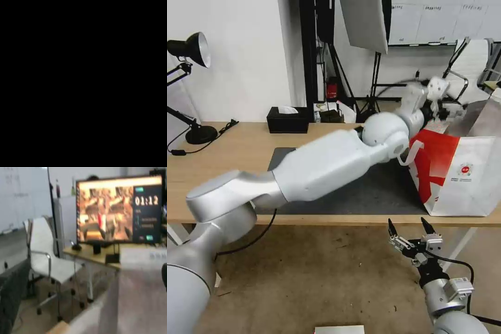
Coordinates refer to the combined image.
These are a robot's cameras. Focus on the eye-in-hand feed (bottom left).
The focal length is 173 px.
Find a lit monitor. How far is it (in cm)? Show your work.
Position in the image: (117, 208)
Edge pixels: (76, 209), (161, 209)
Span in pixels = 161 - 76 = 85 px
Actual span ≈ 63.1 cm
Distance from the camera = focal length × actual span / span in pixels = 173 × 63.1 / 85 = 128.4 cm
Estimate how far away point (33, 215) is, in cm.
300.2
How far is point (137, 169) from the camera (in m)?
5.04
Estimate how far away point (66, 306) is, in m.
2.63
